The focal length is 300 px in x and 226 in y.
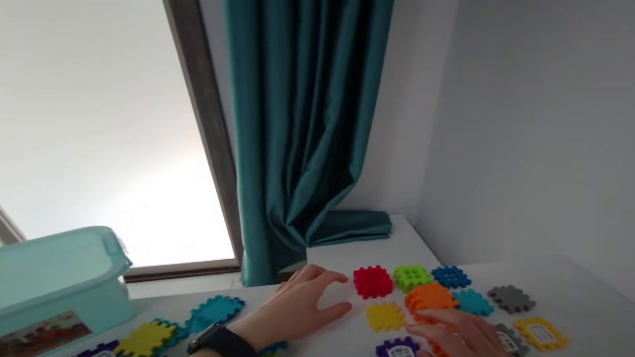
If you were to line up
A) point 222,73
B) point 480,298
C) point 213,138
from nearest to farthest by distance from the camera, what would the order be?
point 480,298, point 222,73, point 213,138

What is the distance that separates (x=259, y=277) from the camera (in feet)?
3.697

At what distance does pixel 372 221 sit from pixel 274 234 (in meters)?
0.345

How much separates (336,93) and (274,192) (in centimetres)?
42.8

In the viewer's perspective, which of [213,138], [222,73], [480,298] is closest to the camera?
[480,298]

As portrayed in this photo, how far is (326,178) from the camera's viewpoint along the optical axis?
107.4 centimetres

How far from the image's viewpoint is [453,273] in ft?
1.615

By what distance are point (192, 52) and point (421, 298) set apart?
90.9 cm

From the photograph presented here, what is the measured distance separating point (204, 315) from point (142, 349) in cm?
7.6

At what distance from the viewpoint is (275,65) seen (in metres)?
0.728

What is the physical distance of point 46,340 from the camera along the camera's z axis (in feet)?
1.291

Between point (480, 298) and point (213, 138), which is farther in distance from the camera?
point (213, 138)

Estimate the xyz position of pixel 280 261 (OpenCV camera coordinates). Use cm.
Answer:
(-13.1, 40.3, 111.6)

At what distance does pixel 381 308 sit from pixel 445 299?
96 millimetres

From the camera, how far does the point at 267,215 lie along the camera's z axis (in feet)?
3.291

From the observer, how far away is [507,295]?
1.416 feet

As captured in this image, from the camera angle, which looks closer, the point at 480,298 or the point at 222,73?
the point at 480,298

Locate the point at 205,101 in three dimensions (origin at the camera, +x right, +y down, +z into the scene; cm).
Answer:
(-31.2, -29.1, 91.8)

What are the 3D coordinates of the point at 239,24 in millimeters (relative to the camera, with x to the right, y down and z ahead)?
(-161, -431, 680)

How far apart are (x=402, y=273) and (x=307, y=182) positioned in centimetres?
48.6

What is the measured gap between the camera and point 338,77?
0.722 m

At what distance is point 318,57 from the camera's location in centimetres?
75.8
